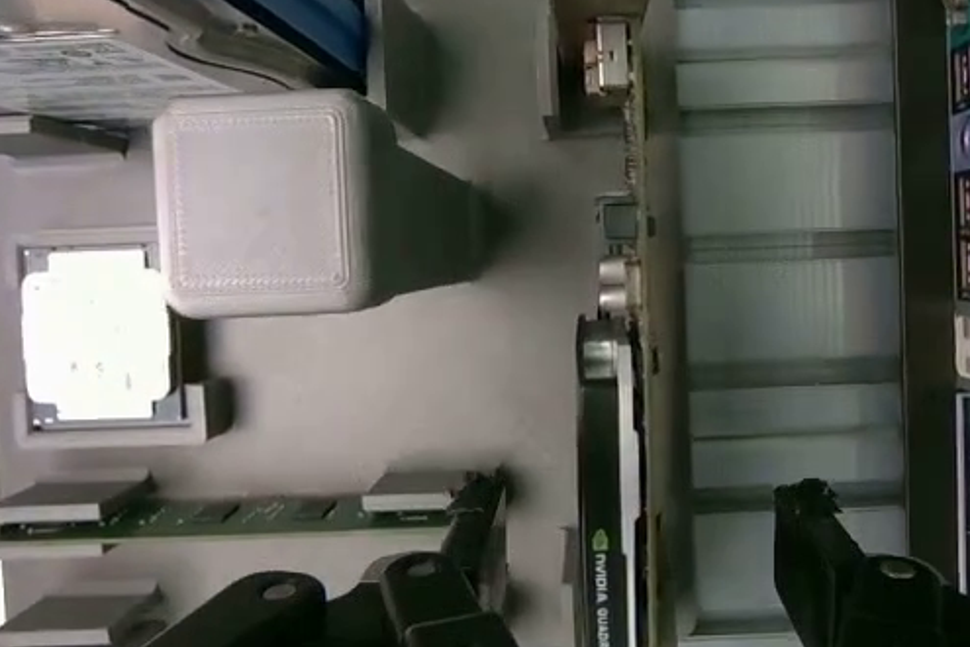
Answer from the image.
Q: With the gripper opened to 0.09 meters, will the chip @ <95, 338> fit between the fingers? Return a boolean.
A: true
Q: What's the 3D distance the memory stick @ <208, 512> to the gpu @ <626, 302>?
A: 0.151 meters
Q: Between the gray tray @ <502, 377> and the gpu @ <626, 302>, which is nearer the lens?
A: the gpu
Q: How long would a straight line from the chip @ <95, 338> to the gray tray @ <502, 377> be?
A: 0.120 meters
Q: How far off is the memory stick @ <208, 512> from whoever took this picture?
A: 0.227 meters
